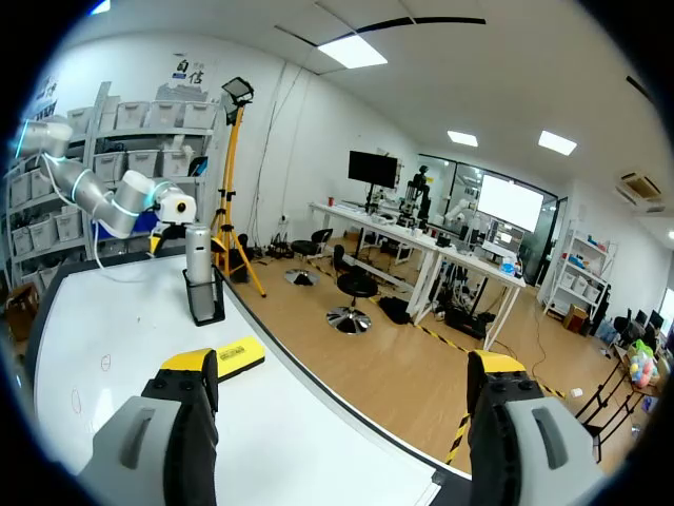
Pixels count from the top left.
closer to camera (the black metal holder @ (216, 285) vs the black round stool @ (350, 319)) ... The black metal holder
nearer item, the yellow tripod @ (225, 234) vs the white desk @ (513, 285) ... The white desk
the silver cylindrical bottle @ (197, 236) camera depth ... 327 mm
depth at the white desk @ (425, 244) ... 1720 mm
